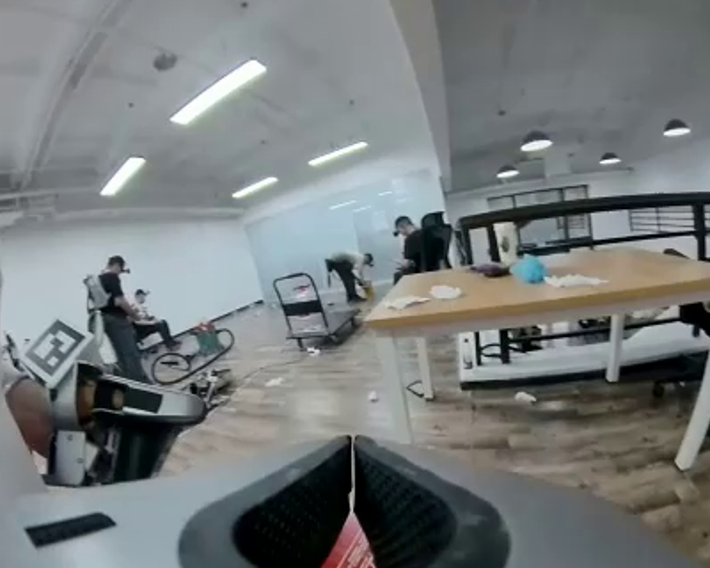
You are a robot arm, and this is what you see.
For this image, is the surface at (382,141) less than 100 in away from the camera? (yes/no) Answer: No.
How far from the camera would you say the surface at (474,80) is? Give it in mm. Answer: 3518 mm.
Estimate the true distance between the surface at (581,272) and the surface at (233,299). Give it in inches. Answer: 261.6 in.
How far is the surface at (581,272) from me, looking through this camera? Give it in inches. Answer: 29.7 in.
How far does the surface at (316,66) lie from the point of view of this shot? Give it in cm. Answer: 326.8 cm.
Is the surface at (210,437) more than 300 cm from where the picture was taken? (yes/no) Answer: No.
